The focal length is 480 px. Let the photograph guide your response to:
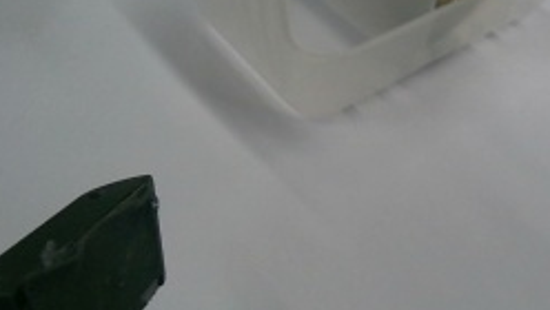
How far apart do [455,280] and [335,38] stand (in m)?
0.173

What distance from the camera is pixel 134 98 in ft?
0.918

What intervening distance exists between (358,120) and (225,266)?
108mm

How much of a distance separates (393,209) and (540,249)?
7.1cm

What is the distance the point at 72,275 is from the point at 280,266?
0.150 metres

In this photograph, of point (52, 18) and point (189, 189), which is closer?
point (189, 189)

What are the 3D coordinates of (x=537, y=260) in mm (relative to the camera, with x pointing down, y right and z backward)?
(49, 121, -206)

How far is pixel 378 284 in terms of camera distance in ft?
0.669

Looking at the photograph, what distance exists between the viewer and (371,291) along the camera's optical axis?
0.664 ft

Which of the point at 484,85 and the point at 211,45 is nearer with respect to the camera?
the point at 484,85

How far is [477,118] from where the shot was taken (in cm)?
26.3

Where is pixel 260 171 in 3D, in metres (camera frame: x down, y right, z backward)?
(0.008, -0.006, -0.244)

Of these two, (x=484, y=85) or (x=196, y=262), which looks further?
(x=484, y=85)

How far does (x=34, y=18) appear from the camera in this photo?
328mm

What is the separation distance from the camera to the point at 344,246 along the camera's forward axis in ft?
0.708

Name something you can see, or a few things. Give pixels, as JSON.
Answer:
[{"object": "clear plastic box", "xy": [367, 16]}]

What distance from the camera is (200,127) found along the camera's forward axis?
0.264 metres

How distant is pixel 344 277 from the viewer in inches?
8.14
